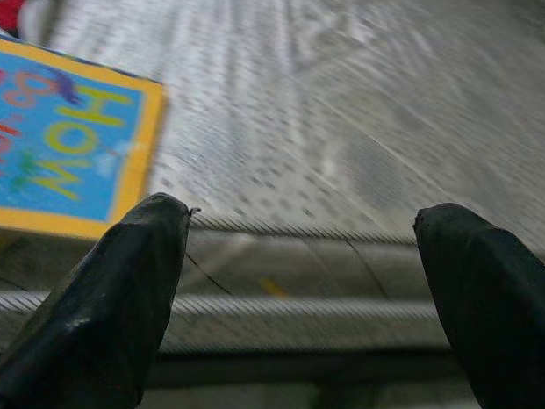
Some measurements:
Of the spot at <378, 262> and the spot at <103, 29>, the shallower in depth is the spot at <378, 262>.
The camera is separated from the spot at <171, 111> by 33 cm.
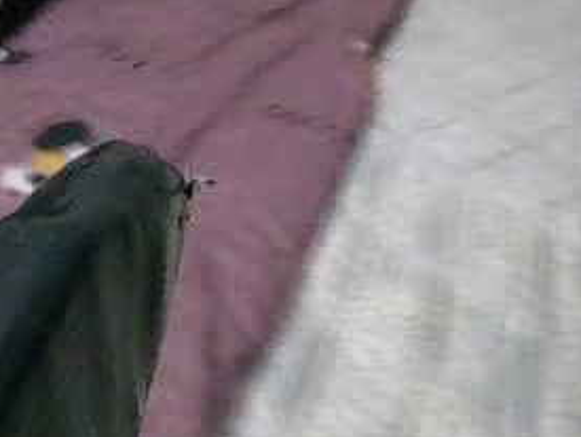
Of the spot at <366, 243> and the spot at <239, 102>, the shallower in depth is the spot at <366, 243>.
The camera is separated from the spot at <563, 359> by 58 cm.
